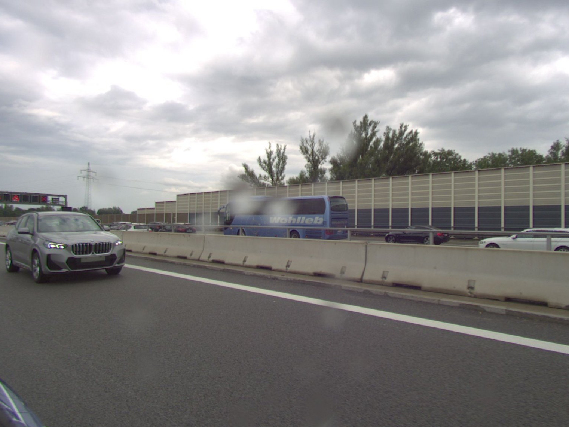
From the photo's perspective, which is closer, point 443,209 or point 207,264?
point 207,264

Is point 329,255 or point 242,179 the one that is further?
point 242,179

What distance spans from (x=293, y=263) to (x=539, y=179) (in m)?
26.8

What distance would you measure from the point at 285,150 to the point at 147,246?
64.1 meters

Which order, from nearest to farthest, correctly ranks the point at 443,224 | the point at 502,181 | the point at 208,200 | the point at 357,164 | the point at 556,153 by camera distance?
the point at 502,181 → the point at 443,224 → the point at 208,200 → the point at 357,164 → the point at 556,153

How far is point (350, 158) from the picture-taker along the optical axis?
232 ft

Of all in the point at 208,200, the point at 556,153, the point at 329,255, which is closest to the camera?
the point at 329,255

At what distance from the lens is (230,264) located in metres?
10.7

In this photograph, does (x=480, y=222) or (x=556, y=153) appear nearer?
(x=480, y=222)

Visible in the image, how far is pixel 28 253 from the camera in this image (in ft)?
35.3

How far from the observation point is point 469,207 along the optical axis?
3100 cm

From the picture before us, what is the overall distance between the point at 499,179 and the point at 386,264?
27093mm

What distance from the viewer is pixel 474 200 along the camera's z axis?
30750 millimetres

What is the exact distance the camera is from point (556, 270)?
545 cm

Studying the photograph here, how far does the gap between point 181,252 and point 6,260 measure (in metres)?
4.68

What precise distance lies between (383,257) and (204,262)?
6.19 metres

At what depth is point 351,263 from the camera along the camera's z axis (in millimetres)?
8039

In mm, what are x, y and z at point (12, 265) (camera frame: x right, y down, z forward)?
(-7549, 1408, 10808)

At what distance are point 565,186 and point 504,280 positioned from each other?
2667cm

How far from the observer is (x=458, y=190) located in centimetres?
3164

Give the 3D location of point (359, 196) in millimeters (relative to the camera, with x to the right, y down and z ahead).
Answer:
(7866, -1707, 38706)

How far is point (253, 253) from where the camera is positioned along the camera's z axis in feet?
33.7

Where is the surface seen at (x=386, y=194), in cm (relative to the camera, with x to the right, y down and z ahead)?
(1012, -187, 3650)
